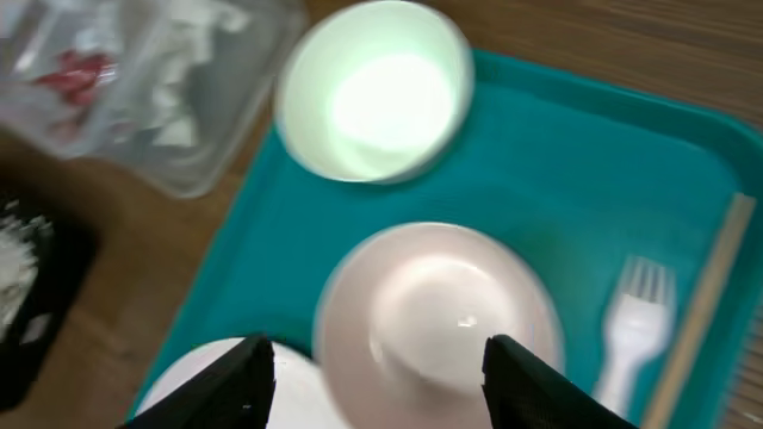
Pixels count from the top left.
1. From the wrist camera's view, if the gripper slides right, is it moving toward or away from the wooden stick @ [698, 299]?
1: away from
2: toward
2
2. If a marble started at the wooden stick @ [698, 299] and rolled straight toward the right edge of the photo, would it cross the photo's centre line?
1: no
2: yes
1
